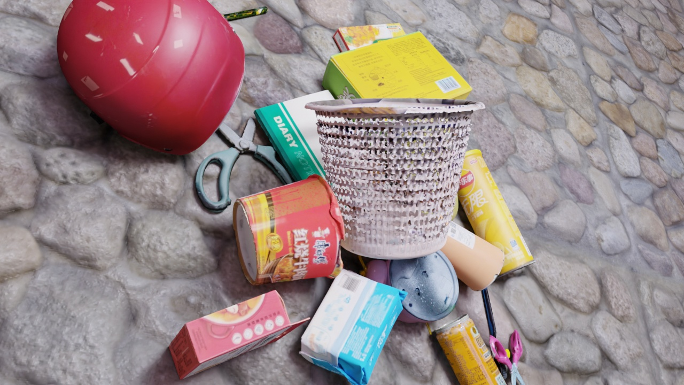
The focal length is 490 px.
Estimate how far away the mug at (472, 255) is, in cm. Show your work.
Edges: (444, 244), (497, 276)
Real size across the line of sight ≈ 9.6 cm
Size in the image = sqrt((497 - 444)^2 + (276 - 244)^2) = 62 px
Distance from the camera = focal length * real size / size in the image = 490 * 9.6 / 62 = 75.9 cm
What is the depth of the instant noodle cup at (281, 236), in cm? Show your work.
Edges: (233, 228), (344, 228)
Real size across the line of sight ≈ 14.0 cm
Size in the image = 344 - 233 = 111 px
Distance from the camera = focal length * real size / size in the image = 490 * 14.0 / 111 = 61.8 cm
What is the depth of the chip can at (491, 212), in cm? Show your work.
Edges: (465, 153), (522, 268)
Real size across the line of sight ≈ 21.9 cm
Size in the image = sqrt((522 - 465)^2 + (268 - 153)^2) = 128 px
Distance from the camera = focal length * real size / size in the image = 490 * 21.9 / 128 = 83.8 cm
